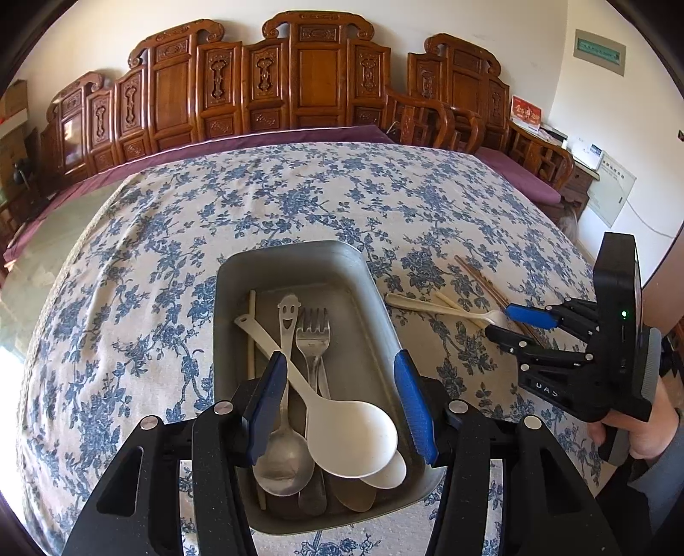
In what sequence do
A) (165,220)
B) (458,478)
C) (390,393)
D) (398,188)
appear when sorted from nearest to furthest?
(458,478)
(390,393)
(165,220)
(398,188)

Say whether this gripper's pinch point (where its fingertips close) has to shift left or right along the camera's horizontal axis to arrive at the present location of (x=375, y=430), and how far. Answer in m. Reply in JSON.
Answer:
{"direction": "right", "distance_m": 0.022}

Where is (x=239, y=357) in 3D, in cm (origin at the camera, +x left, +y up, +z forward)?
(8.4, -5.5, 20.1)

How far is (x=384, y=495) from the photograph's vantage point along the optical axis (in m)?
0.14

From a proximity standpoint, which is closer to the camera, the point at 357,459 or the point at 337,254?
the point at 357,459

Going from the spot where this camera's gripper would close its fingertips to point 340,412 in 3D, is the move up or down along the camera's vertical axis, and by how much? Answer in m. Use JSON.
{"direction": "down", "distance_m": 0.046}

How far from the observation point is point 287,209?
356mm

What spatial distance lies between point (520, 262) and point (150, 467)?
43.4cm

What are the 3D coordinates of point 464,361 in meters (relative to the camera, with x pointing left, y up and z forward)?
(-0.113, -0.065, 0.217)

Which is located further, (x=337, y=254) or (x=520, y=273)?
(x=520, y=273)

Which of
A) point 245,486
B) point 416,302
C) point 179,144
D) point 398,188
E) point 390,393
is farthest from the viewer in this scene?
point 179,144

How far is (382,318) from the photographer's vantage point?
18.9cm

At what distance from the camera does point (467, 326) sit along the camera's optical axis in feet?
0.80

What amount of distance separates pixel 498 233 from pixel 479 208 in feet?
0.24

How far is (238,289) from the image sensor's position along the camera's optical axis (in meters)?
0.23

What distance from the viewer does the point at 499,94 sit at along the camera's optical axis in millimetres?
1019

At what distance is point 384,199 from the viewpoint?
393mm

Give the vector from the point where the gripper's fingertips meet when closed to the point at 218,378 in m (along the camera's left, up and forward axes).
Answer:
(0.076, -0.019, 0.013)

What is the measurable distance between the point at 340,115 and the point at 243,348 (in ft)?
3.97

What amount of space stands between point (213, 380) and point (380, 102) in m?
1.33

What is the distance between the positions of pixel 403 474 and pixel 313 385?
0.09m

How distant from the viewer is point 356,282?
23.9 cm

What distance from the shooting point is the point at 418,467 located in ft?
0.50

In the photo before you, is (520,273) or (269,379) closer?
(269,379)

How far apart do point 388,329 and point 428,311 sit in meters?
0.09

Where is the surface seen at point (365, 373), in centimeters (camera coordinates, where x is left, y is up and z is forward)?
(-2.0, -6.7, 20.7)

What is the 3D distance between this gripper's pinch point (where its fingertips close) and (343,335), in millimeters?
98
